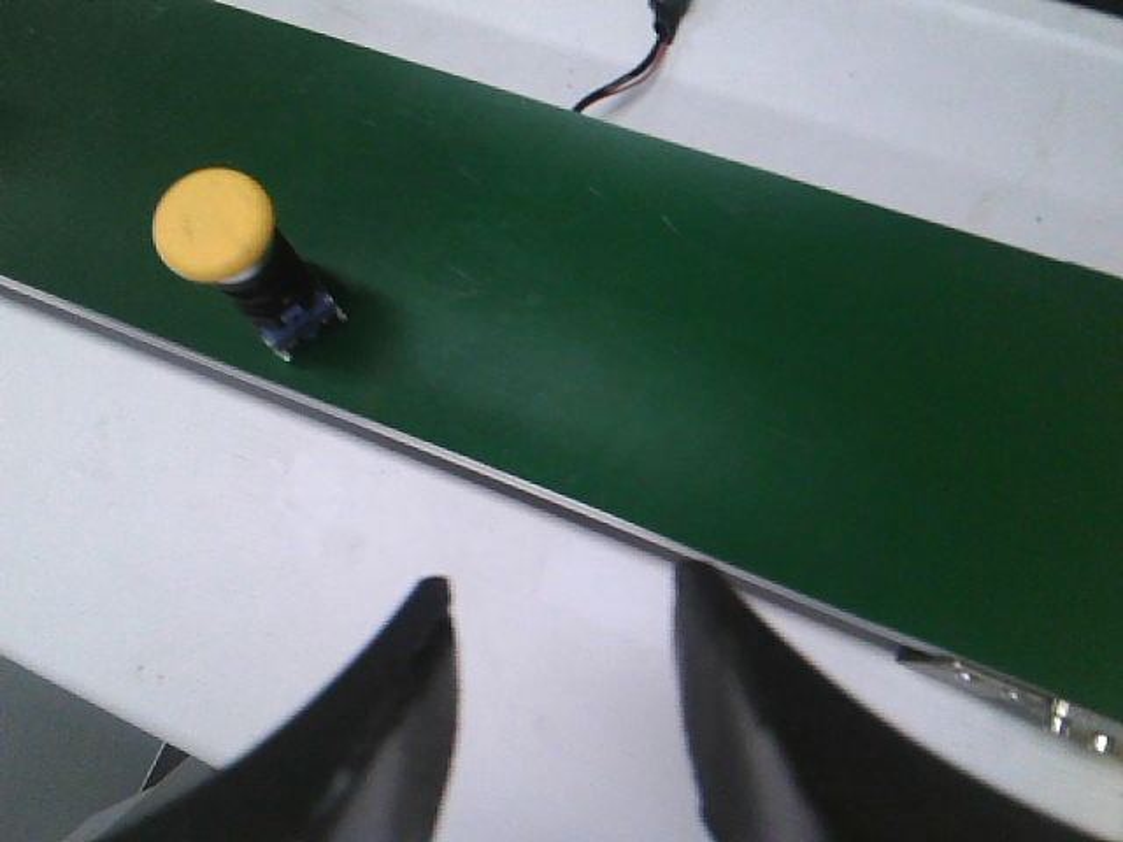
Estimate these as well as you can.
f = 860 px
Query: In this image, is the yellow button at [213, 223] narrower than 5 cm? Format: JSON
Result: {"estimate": true}
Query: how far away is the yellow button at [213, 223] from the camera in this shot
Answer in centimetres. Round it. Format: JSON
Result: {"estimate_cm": 25}
